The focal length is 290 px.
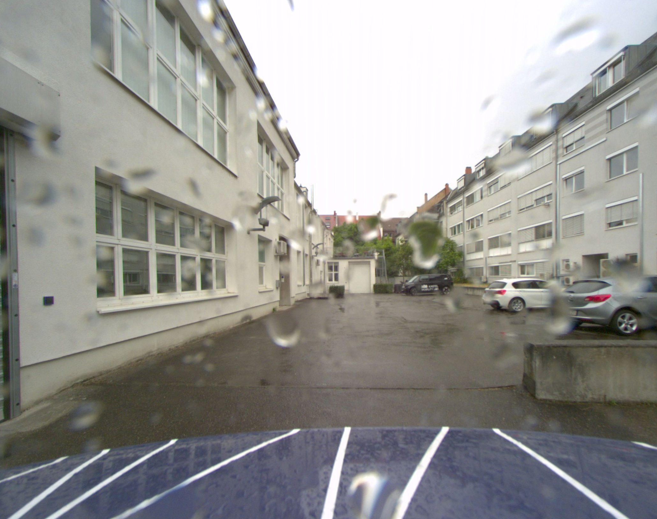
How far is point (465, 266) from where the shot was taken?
36869 millimetres

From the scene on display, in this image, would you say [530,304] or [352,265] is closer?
[530,304]

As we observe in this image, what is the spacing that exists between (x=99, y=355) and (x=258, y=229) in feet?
23.3

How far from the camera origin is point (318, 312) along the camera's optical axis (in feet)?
45.3

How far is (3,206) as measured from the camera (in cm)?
347

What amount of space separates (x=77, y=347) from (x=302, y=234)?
17.7m

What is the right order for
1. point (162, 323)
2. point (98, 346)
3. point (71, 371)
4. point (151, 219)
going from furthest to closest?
1. point (151, 219)
2. point (162, 323)
3. point (98, 346)
4. point (71, 371)

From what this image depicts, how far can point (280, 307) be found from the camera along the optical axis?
51.5ft

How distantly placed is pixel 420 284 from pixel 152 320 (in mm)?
22942

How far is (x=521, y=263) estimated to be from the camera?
2560 centimetres

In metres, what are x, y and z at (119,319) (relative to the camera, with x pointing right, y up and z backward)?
(-3.28, -0.97, -4.76)

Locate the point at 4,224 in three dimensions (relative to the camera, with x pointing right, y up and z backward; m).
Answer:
(-3.51, 0.36, -3.46)

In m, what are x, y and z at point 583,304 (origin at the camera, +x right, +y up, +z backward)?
(6.70, -1.18, -7.05)

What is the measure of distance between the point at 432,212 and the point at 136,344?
1943 inches

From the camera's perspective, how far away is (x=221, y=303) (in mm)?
8083

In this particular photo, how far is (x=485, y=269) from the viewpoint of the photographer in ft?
105

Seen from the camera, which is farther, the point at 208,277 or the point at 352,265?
the point at 352,265

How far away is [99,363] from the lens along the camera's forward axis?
177 inches

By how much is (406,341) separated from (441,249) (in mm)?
31869

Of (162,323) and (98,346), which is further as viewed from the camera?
(162,323)

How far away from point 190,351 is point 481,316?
1065 centimetres

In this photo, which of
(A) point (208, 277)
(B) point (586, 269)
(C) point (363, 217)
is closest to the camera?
(A) point (208, 277)

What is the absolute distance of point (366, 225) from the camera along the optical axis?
214ft
